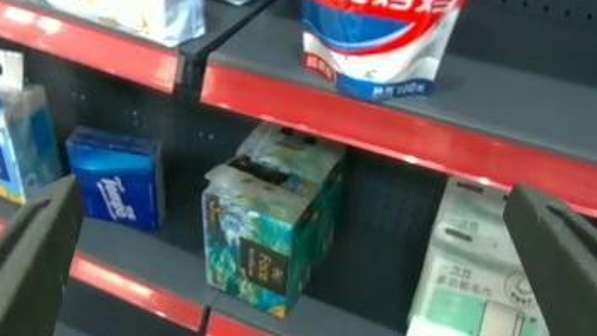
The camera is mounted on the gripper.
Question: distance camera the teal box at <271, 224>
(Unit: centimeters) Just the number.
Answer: 67.7

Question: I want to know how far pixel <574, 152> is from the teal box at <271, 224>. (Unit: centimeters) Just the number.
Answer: 33.9

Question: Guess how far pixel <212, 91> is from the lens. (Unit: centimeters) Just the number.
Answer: 54.8

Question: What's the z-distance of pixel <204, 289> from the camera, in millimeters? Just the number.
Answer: 792

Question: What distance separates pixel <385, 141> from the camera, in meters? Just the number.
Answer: 0.507

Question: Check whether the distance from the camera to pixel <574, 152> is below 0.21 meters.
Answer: No

